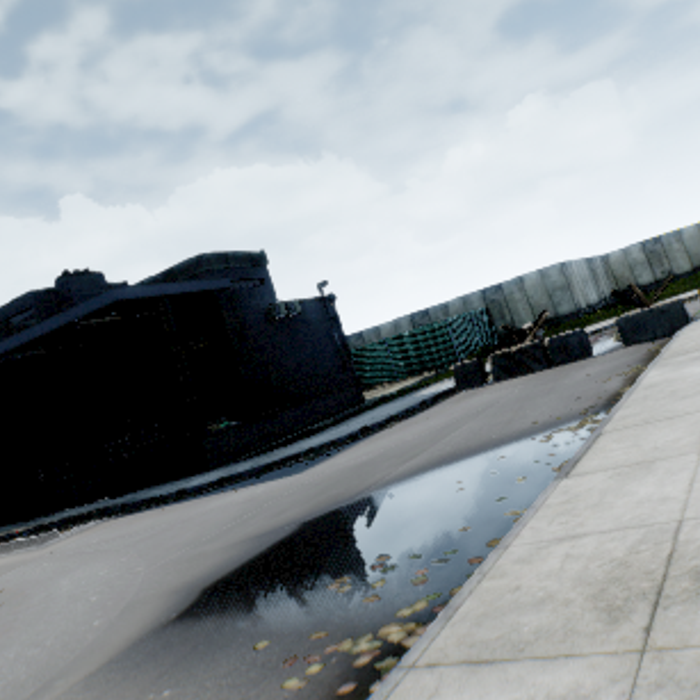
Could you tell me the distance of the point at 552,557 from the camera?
5.55 meters

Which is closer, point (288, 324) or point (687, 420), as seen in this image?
point (687, 420)

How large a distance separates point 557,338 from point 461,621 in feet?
58.1

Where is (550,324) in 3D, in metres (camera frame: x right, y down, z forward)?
(11.10, -1.54, 40.73)

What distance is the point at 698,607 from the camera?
4094 millimetres

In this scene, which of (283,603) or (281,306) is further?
(281,306)

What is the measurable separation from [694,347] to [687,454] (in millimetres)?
8218

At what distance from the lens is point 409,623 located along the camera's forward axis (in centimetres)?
576

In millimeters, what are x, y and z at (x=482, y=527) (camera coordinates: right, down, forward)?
(1333, 1757, 7678)

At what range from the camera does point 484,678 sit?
4.11 m

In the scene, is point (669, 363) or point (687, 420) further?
point (669, 363)

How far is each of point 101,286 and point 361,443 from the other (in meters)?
18.6

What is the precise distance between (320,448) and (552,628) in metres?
15.1

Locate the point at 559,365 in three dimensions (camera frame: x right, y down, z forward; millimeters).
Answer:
(6119, 378, 21633)

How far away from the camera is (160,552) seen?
40.4 ft

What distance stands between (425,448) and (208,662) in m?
8.34

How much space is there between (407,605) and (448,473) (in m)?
5.01

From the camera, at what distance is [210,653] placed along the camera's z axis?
660 centimetres

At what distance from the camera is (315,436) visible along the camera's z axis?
2216cm

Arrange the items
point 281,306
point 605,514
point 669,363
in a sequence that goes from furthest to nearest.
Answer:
point 281,306 > point 669,363 > point 605,514

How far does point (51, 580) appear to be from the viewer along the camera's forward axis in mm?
13159

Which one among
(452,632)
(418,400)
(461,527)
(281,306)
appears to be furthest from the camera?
(281,306)

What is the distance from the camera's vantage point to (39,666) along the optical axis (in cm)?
794
